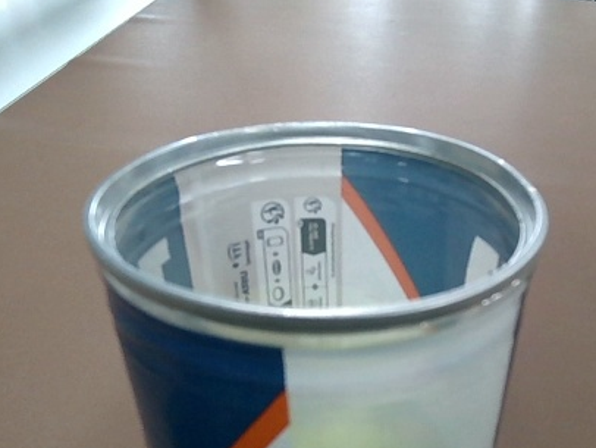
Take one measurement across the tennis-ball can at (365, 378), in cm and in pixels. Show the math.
True size ≈ 6.8 cm
Opposite edges: (131, 378), (505, 378)
Size in pixels = 505 - 131 = 374 px
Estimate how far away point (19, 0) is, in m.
0.949
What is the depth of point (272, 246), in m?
0.144
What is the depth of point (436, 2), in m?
1.063
